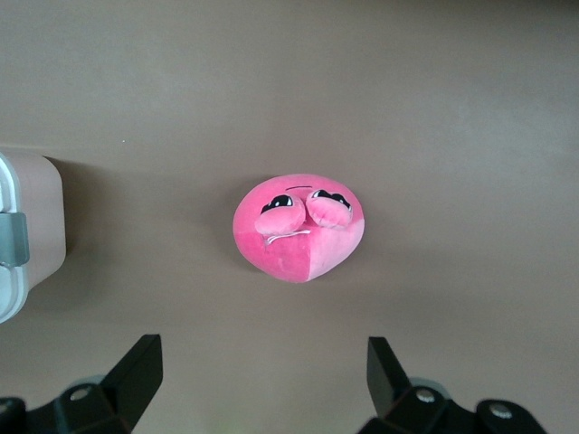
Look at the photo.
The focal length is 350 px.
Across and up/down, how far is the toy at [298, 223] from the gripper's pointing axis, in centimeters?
It's 2.1 centimeters right and 2.7 centimeters up in the gripper's frame.
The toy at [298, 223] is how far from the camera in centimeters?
I'd say 38.9 centimeters.
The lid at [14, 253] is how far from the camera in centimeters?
I'd say 41.3 centimeters.
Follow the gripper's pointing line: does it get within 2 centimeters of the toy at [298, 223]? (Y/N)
N
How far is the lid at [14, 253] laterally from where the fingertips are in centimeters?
About 31.7 centimeters left, I think.
